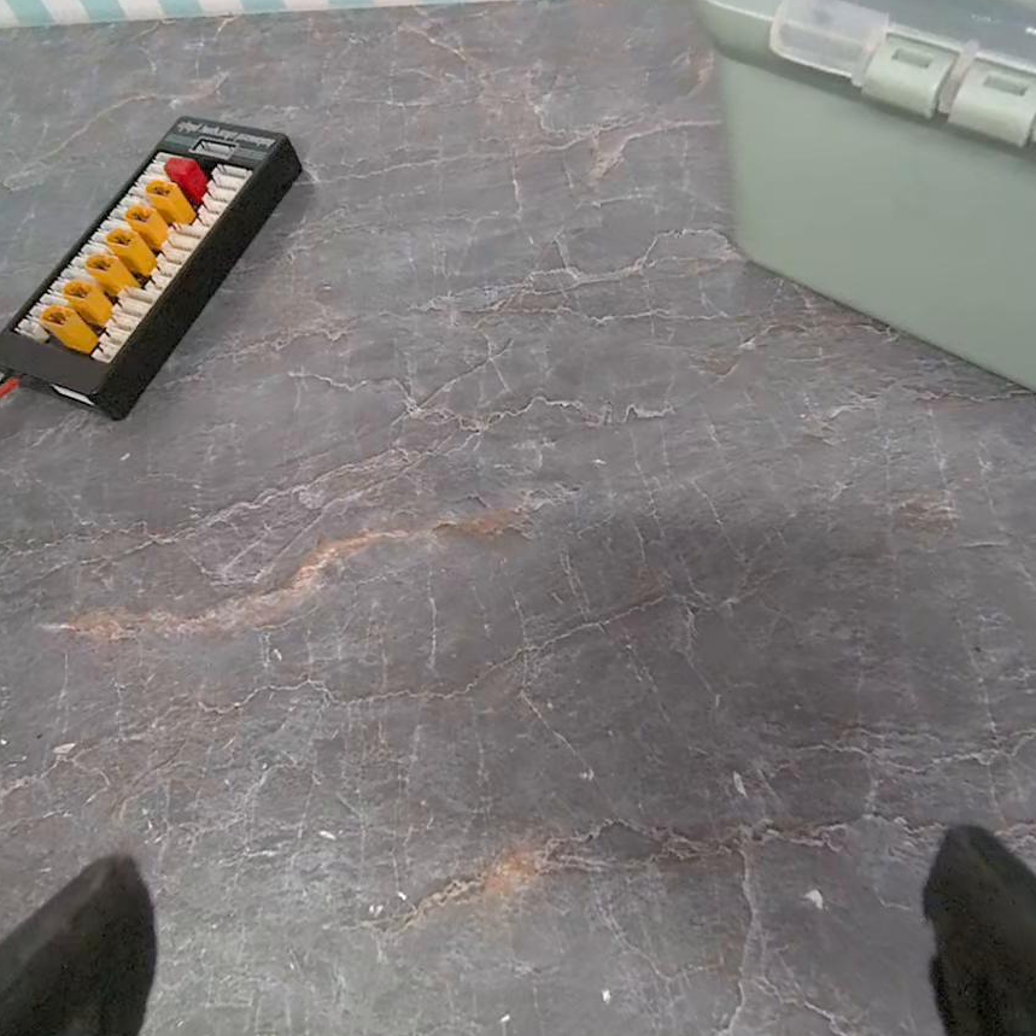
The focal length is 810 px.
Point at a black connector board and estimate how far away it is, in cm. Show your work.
Pixel: (249, 161)
Edges: (50, 389), (244, 127)
Apparent size = √((244 − 50)² + (389 − 127)²) = 326 px
Physical size ≈ 14.3 cm
Depth = focal length × physical size ÷ apparent size = 810 × 14.3 ÷ 326 = 35.5 cm
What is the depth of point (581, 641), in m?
0.249
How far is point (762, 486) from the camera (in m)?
0.263
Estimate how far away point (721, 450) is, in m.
0.272
